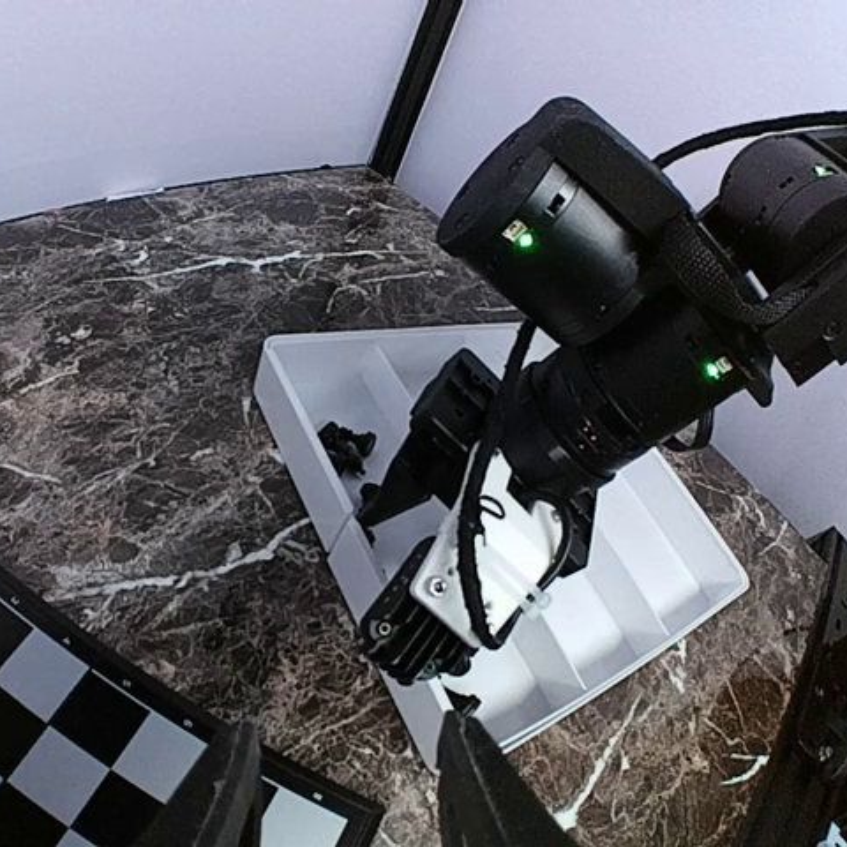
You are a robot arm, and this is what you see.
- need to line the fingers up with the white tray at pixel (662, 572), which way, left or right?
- right
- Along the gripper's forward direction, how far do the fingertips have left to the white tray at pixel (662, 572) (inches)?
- 9.7 in
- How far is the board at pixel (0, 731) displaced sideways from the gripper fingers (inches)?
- 5.6 in left
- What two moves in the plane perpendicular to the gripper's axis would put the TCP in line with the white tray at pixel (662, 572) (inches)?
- 9.1 in right; 6.5 in down
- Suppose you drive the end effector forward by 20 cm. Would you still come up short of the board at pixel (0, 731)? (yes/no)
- no
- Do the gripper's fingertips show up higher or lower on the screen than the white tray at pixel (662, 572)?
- lower
